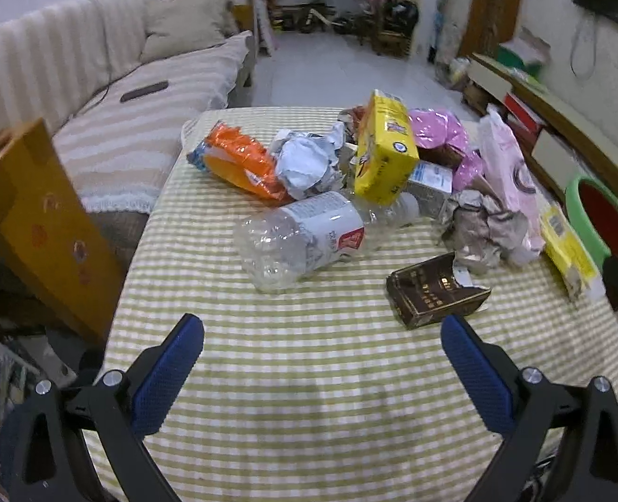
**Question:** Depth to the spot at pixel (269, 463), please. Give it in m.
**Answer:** approx. 0.142 metres

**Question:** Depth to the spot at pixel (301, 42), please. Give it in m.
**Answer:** approx. 2.760 metres

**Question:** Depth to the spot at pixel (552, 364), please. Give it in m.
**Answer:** approx. 0.173 metres

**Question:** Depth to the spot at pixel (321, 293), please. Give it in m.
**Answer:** approx. 0.226 metres

